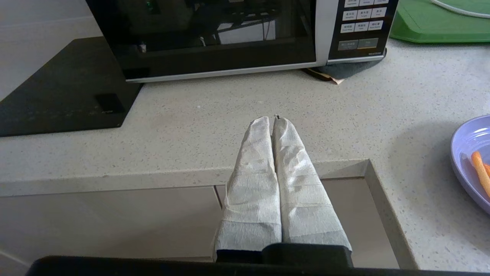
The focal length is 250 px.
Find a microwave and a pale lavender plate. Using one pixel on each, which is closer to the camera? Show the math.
Microwave: pixel (177, 39), depth ~ 42.9 cm
Pale lavender plate: pixel (470, 140), depth ~ 30.2 cm
Depths: 30.2 < 42.9
Answer: pale lavender plate
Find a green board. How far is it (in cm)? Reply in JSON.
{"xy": [426, 24], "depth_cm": 50.0}
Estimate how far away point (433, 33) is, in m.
0.47
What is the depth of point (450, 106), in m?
0.36
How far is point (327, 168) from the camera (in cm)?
32.9
